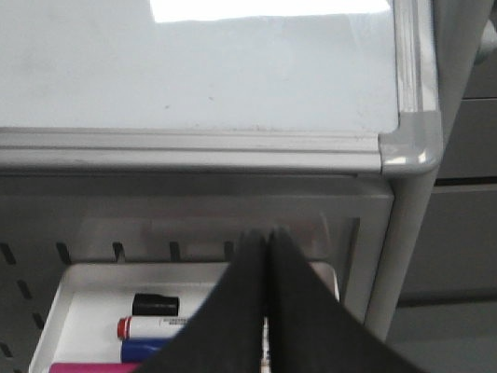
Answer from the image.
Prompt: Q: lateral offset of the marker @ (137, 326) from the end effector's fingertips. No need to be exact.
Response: left: 9 cm

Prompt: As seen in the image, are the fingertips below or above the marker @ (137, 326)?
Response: above

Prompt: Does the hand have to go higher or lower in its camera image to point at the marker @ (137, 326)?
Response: down

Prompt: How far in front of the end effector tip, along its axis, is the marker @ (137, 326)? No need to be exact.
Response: 15 cm

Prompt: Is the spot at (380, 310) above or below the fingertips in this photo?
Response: below

